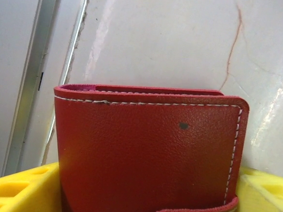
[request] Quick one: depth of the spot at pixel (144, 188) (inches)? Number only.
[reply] 2.6
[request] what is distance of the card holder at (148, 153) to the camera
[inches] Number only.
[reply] 2.5
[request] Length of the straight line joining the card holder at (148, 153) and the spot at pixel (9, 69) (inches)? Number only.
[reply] 3.1
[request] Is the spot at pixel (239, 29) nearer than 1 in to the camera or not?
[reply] No
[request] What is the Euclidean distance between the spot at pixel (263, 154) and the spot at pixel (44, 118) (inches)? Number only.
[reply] 4.2
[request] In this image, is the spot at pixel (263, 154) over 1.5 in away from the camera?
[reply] Yes
